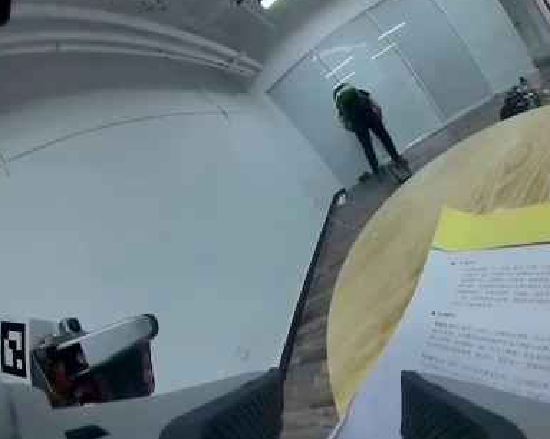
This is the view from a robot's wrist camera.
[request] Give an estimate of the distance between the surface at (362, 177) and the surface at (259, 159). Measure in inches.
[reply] Best guess: 79.6in.
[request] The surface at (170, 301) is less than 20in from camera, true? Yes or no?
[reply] no
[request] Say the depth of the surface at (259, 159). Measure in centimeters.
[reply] Roughly 288.1cm.
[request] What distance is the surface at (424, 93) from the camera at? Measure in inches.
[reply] Depth: 117.0in.
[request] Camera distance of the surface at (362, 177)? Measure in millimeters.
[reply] Around 3843mm.
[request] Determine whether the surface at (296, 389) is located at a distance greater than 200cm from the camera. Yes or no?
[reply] no
